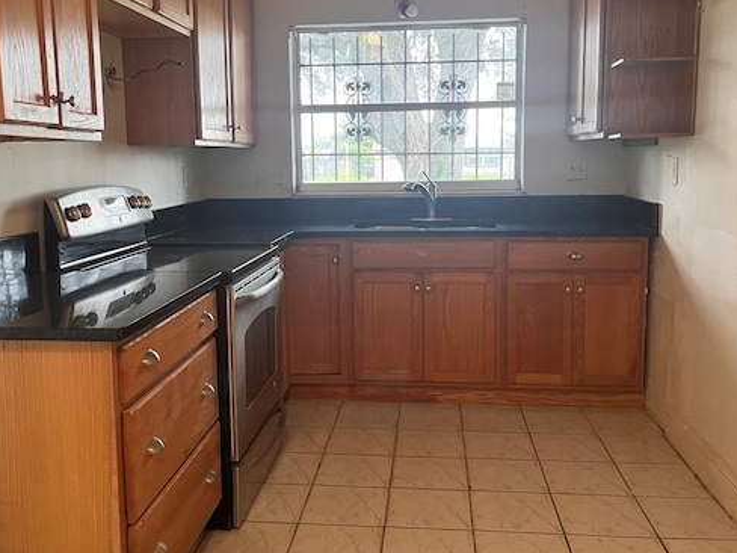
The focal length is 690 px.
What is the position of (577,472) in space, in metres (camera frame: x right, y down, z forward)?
(0.80, 0.75, 2.68)

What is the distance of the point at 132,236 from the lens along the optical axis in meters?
2.69

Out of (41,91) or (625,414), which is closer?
(41,91)

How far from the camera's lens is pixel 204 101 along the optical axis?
2871mm

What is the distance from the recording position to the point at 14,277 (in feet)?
6.71

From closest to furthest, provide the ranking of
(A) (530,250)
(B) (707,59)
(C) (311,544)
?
(C) (311,544) < (B) (707,59) < (A) (530,250)

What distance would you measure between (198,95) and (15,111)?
1292 millimetres

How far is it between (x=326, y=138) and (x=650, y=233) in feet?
5.77

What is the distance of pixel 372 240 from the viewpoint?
3298mm

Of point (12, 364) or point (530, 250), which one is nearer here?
point (12, 364)

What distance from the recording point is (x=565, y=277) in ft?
10.7

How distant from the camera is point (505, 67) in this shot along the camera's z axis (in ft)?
12.2

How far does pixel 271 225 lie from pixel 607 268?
168 cm

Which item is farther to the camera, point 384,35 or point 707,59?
point 384,35

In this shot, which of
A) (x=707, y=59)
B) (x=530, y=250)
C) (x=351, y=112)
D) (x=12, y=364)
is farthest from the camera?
(x=351, y=112)

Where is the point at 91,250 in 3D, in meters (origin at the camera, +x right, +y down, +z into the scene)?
(-0.95, -0.09, 2.36)

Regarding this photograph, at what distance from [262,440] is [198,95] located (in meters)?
1.40

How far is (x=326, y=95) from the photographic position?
3808 millimetres

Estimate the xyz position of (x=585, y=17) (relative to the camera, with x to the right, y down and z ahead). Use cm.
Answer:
(102, -122, 324)

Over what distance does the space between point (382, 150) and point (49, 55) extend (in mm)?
2325

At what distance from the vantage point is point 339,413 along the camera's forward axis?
329cm

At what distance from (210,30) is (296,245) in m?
1.04

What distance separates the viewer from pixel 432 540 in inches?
87.3
